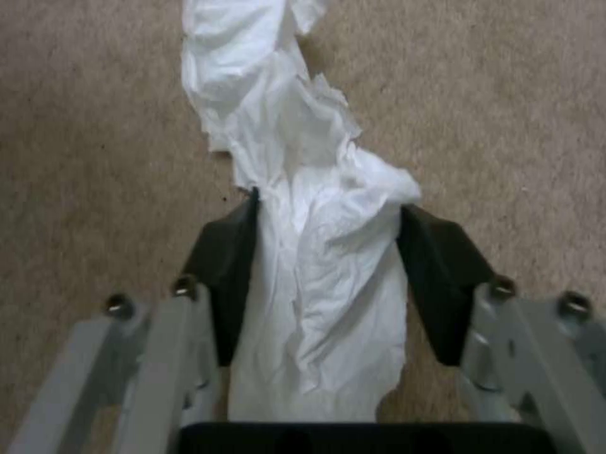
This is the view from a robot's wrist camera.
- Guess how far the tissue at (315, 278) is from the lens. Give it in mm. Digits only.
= 117
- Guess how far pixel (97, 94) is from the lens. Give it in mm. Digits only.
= 146
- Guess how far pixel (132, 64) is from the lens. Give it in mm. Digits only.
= 153
